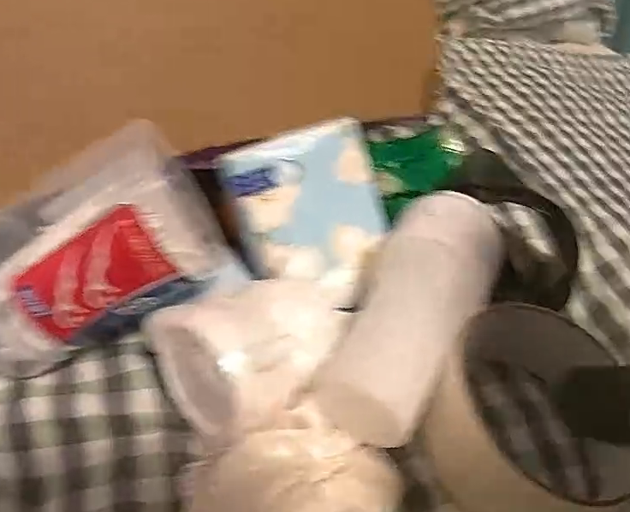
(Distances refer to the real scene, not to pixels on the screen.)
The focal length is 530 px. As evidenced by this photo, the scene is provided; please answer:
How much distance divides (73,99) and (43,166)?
2.8 centimetres

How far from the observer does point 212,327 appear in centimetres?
14.7

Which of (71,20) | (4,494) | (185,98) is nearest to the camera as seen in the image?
(4,494)

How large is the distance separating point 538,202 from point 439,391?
0.092 m

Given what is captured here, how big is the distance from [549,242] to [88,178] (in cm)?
21.9

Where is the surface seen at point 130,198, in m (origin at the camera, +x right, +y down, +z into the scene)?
(-0.053, -0.019, 0.148)

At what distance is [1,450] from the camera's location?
0.488 feet

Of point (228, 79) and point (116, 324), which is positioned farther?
point (228, 79)

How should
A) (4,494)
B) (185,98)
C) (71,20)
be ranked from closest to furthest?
(4,494), (71,20), (185,98)

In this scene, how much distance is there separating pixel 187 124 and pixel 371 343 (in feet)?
0.369

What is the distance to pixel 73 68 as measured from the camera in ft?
0.567

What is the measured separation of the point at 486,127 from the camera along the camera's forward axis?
32.9cm

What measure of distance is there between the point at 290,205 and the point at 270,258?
2.1 centimetres

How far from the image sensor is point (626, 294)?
0.230m

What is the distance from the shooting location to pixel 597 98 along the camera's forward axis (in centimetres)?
43.5

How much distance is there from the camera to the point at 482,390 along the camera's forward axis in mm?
190

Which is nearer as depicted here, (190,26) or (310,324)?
(310,324)

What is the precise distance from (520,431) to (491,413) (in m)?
0.014

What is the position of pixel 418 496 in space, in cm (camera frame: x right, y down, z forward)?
(3.4, 7.3, 15.1)

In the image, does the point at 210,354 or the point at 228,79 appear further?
the point at 228,79

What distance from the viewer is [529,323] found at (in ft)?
0.611

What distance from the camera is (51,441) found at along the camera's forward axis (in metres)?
0.154

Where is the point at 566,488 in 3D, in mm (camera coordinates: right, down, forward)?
(94, 78, 162)
